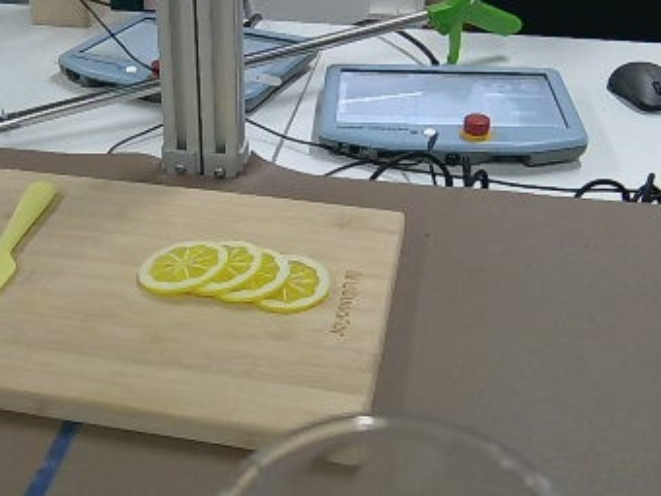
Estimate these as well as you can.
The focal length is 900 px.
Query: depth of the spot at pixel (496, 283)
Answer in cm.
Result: approximately 62.7 cm
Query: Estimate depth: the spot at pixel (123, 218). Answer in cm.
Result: approximately 65.2 cm
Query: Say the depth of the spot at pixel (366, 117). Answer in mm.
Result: approximately 1033 mm
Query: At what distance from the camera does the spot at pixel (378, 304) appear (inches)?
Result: approximately 22.6 in
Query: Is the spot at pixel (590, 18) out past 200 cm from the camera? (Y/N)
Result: N
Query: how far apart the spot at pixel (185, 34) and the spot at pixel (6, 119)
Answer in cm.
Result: approximately 41.8 cm
